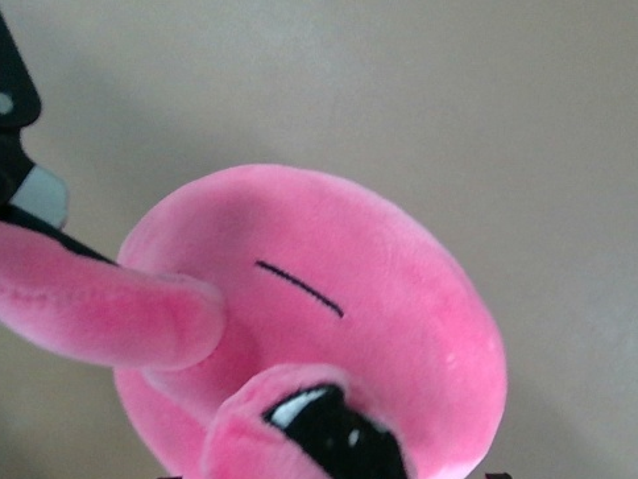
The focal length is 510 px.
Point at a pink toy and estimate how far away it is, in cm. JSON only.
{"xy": [305, 354], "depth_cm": 22.5}
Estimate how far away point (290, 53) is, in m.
0.56
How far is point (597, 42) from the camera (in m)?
0.49
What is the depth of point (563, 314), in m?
0.51
